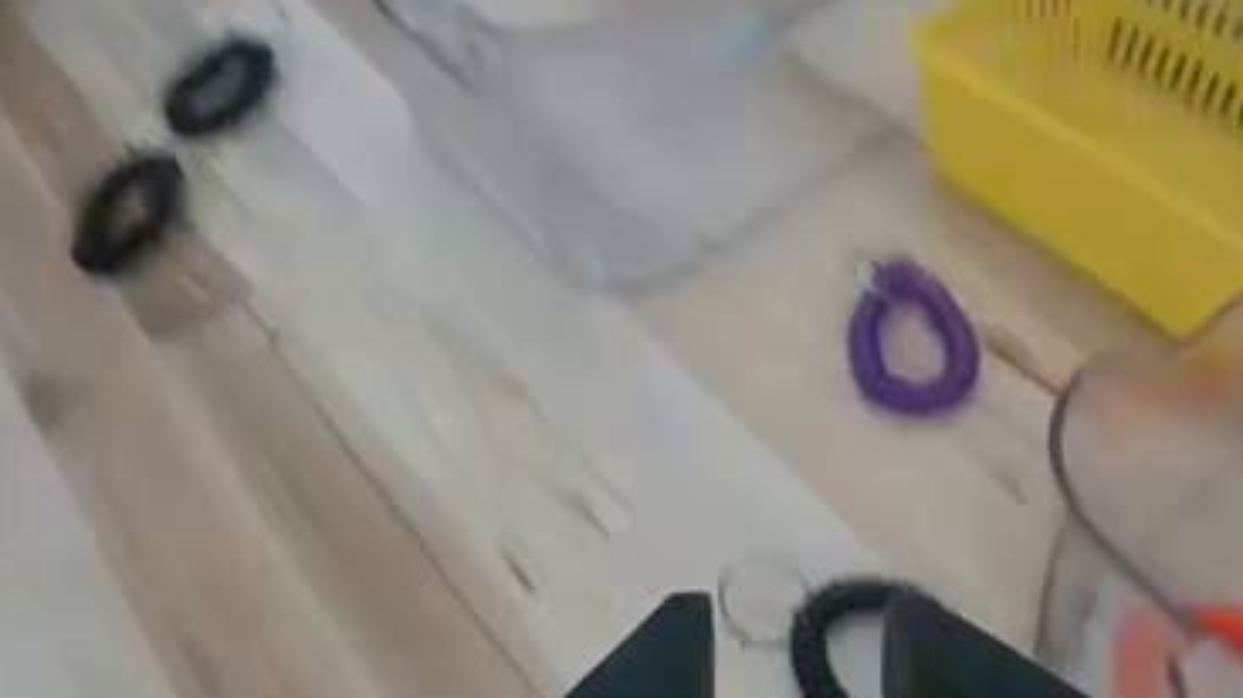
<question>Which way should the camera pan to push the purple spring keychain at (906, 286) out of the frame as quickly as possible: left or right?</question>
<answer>Left.</answer>
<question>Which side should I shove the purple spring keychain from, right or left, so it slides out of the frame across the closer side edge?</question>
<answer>Left.</answer>
